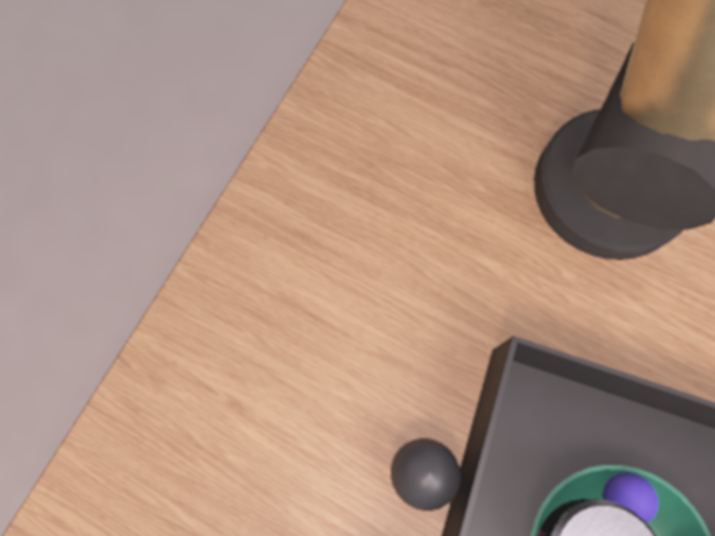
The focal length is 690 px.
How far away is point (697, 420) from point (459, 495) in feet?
0.710

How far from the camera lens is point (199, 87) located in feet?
5.271

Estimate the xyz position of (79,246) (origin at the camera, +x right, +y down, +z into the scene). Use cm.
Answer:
(-61.9, -4.8, 149.0)

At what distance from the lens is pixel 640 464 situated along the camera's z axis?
606 millimetres

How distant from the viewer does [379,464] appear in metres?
0.598

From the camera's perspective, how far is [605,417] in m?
0.615

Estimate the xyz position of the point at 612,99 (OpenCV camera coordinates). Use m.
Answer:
(0.195, -0.131, 0.543)

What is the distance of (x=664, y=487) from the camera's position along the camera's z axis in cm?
57.2

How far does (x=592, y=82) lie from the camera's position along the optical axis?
2.318 feet

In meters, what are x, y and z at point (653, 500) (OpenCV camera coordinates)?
(0.223, 0.176, 0.548)

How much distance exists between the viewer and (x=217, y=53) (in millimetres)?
1633

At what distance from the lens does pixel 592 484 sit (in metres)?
0.583

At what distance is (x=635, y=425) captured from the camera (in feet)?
2.017
